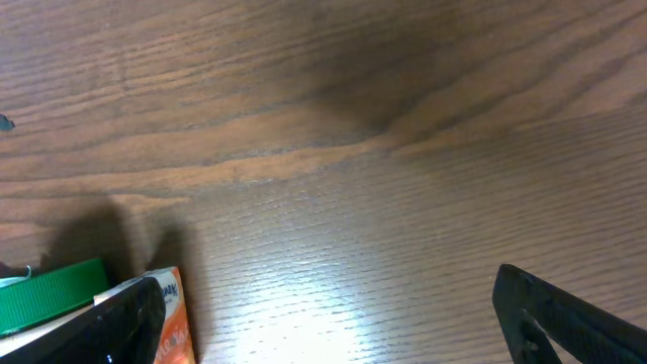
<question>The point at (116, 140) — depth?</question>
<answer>22.7 cm</answer>
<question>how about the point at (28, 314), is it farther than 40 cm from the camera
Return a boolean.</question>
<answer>false</answer>
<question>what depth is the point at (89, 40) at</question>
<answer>22.7 cm</answer>
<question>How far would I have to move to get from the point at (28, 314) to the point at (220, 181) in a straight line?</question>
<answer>12.7 cm</answer>
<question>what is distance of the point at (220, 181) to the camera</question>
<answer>22.0 cm</answer>
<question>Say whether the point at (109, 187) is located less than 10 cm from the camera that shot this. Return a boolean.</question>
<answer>false</answer>
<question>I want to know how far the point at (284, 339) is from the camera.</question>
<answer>21.8 cm</answer>
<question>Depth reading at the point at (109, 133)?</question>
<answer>22.7 cm</answer>
